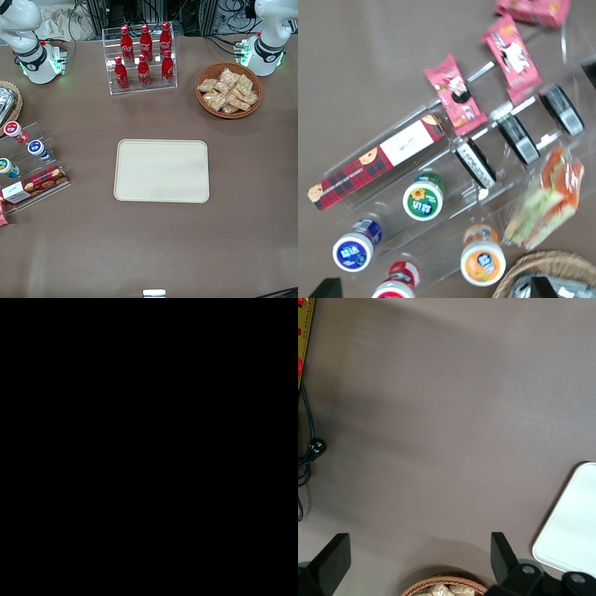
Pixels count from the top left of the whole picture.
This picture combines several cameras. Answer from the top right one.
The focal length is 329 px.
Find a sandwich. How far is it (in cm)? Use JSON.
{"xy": [547, 200], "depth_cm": 36.8}
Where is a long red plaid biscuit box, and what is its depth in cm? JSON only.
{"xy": [381, 162], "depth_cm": 50.5}
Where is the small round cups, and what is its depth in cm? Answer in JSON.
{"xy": [422, 198], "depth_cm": 45.3}
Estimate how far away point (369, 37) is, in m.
0.58
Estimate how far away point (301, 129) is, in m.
0.61
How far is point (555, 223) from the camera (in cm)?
39.2
